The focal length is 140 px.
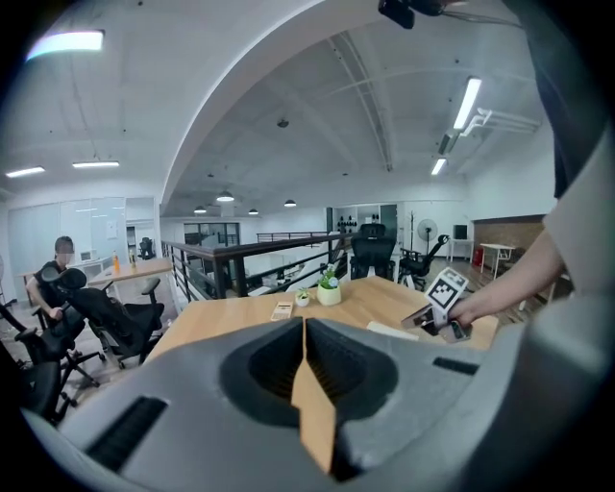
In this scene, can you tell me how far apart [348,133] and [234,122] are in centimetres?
260.7

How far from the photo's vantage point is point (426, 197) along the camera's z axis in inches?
156.95

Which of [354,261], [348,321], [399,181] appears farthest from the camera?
[399,181]

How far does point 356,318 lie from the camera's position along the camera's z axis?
0.522 m

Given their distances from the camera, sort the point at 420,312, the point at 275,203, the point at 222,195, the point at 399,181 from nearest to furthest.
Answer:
the point at 420,312 < the point at 222,195 < the point at 399,181 < the point at 275,203

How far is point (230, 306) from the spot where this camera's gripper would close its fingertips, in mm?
690

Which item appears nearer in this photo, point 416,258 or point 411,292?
point 411,292

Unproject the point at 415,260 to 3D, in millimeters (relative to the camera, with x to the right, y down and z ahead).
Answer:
(2009, 287, 2275)

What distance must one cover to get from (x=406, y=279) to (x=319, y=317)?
82.72 inches

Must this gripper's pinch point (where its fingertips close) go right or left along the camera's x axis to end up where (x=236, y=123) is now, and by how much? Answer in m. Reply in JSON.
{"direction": "left", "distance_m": 1.465}

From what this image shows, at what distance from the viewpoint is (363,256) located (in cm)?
171.7

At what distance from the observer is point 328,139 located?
3.233 metres

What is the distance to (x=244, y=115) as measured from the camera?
218.3 cm

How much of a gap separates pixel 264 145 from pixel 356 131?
2.367 meters

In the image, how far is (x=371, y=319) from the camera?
50.4 centimetres

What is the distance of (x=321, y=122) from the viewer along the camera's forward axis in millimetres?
2596

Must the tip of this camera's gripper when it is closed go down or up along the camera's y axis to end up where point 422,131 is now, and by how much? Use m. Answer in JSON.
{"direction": "up", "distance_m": 2.756}

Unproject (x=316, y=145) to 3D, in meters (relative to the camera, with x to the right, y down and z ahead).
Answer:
(0.297, -2.730, 3.496)

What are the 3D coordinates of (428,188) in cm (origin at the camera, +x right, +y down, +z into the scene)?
(420.9, -194.9, 392.6)

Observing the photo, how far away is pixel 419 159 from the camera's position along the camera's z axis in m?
3.543

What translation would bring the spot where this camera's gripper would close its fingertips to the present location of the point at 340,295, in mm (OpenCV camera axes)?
(163, 194, 570)

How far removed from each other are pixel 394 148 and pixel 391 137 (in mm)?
577

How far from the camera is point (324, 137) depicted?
316.0 centimetres

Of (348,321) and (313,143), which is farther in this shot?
(313,143)

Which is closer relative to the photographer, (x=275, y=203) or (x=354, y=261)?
(x=354, y=261)

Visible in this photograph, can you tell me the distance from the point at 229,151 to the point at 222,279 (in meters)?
4.032

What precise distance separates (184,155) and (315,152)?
3.477 m
